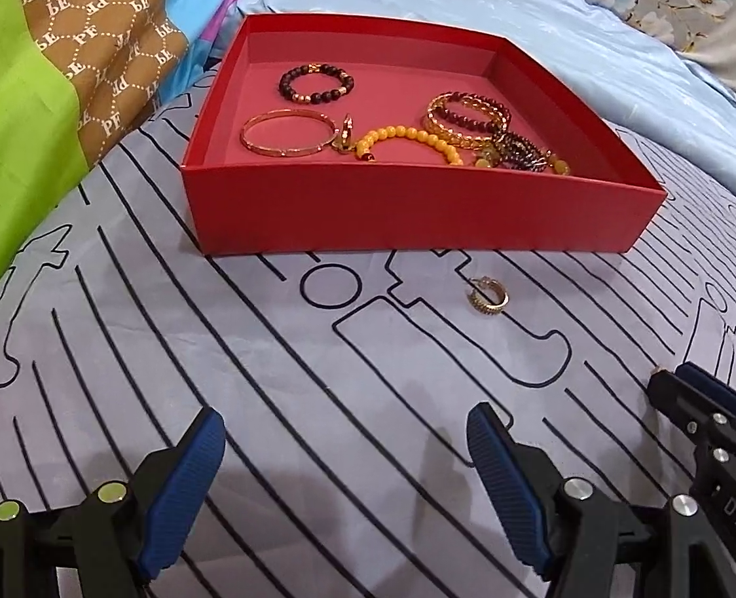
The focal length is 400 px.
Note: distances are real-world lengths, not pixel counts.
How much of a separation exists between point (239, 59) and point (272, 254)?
0.585 ft

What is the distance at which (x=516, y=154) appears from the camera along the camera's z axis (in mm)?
232

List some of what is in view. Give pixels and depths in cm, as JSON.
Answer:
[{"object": "red tray", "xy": [409, 209], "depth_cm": 16.3}]

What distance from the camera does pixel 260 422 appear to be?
130mm

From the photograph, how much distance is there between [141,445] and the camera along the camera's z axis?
0.116 metres

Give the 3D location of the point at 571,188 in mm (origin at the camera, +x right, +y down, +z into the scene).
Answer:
(93, -49, 162)

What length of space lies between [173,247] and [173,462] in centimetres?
11.7

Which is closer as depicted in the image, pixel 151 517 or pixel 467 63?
pixel 151 517

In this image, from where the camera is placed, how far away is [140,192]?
0.614ft

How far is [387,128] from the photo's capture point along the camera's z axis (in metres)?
0.241

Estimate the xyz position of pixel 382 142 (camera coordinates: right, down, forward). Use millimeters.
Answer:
(10, -98, 239)

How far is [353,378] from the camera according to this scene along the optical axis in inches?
5.69

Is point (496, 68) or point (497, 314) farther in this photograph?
point (496, 68)

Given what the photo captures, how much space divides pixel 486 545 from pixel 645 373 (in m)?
0.117

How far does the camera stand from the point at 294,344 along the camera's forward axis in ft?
0.489

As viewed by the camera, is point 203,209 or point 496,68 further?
point 496,68

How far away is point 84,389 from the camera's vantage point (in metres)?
0.123

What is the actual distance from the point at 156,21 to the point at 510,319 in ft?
1.101
